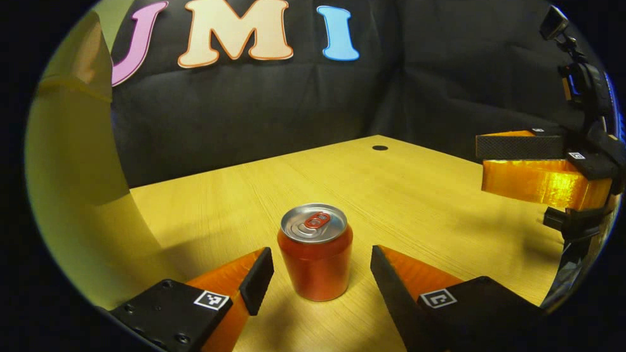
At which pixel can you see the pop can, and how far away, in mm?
(315, 252), 117 mm

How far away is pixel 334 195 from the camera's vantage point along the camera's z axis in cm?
38.2

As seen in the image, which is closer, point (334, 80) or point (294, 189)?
point (294, 189)

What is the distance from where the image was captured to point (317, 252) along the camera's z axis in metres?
0.117

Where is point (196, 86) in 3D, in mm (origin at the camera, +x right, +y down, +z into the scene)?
(-309, -259, 421)

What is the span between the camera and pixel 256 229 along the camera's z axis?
0.291 metres

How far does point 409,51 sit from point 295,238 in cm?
85.7

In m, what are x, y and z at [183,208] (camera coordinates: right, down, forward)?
(-0.250, 0.076, 0.331)

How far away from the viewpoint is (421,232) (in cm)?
25.2

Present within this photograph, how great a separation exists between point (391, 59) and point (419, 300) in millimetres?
898

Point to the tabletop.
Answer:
(425, 196)

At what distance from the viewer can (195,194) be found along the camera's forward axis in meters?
0.390

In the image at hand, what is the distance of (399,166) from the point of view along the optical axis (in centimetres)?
50.4

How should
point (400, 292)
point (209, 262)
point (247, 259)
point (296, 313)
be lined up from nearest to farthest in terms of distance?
point (400, 292)
point (247, 259)
point (296, 313)
point (209, 262)

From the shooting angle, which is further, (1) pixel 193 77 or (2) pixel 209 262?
(1) pixel 193 77

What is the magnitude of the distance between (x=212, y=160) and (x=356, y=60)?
0.629 metres

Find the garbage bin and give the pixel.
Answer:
(66, 184)

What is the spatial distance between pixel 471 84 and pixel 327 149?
0.639 metres

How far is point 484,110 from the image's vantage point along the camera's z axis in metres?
0.532

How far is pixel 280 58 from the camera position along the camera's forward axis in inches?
19.81
